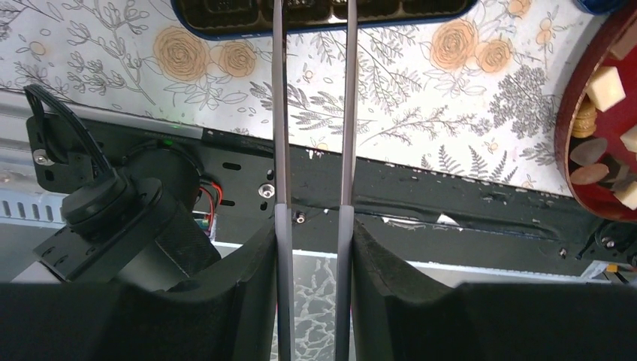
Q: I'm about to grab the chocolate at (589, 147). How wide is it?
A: 3.5 centimetres
